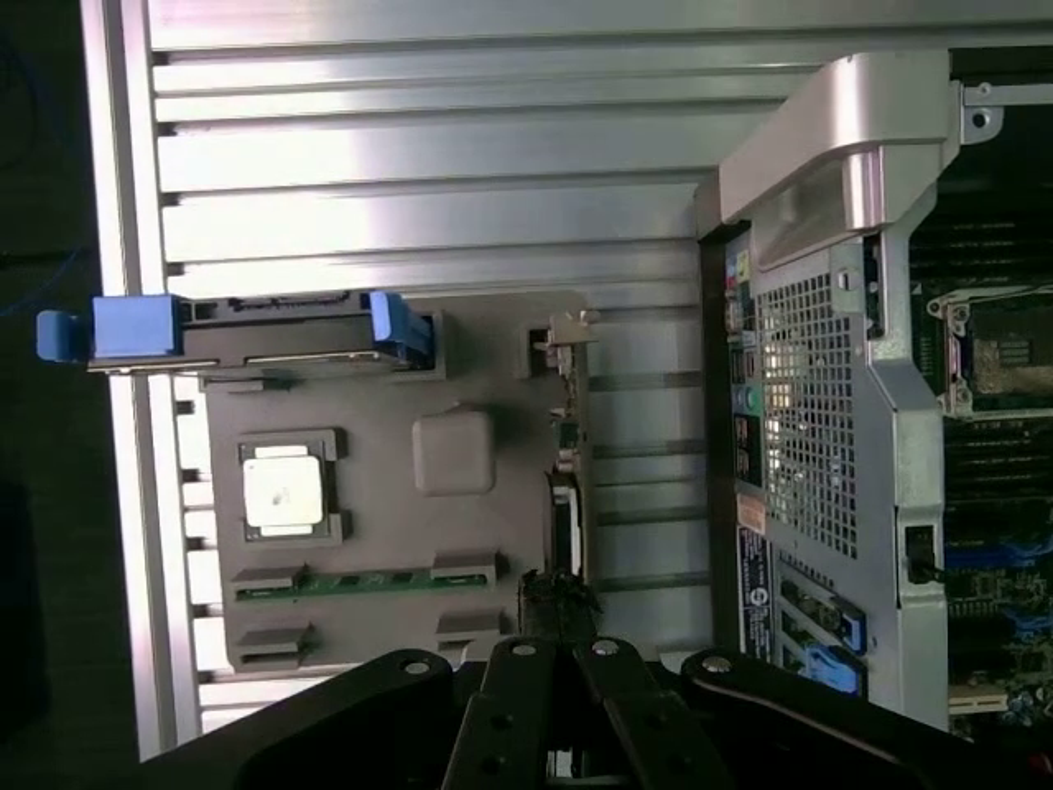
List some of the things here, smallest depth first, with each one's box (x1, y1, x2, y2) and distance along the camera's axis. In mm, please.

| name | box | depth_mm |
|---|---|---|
| silver computer case | [696, 51, 963, 727] | 239 |
| green RAM module | [235, 569, 487, 601] | 355 |

